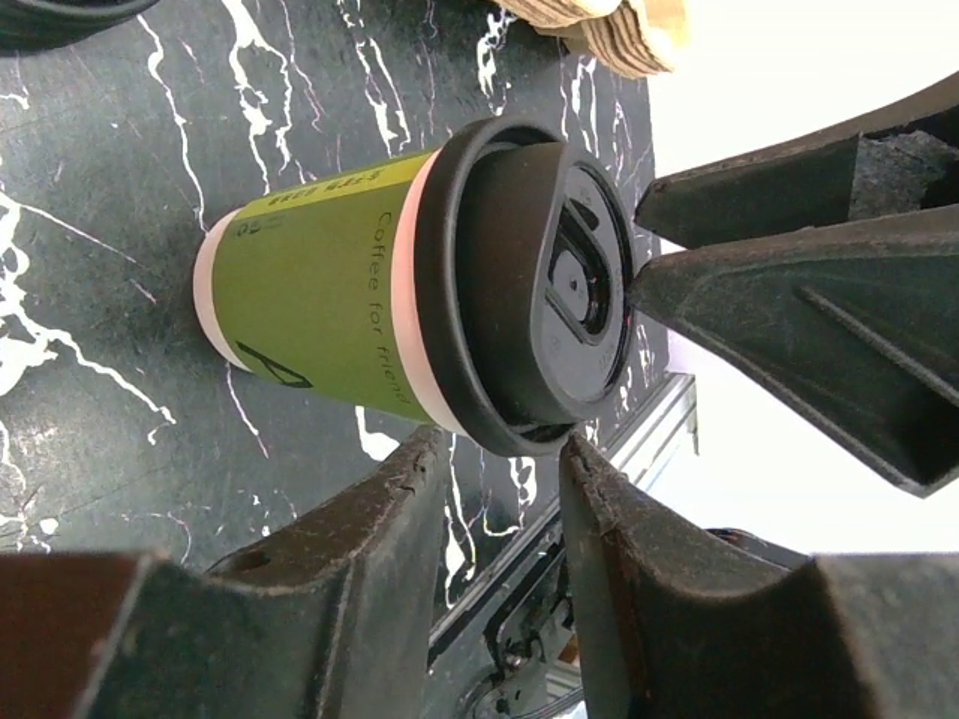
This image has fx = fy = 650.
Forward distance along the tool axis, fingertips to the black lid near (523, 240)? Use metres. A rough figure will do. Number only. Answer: 0.03
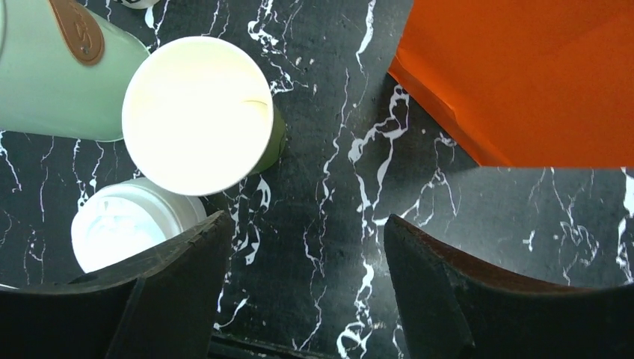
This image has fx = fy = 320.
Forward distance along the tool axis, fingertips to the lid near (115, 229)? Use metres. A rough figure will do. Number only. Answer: 0.04
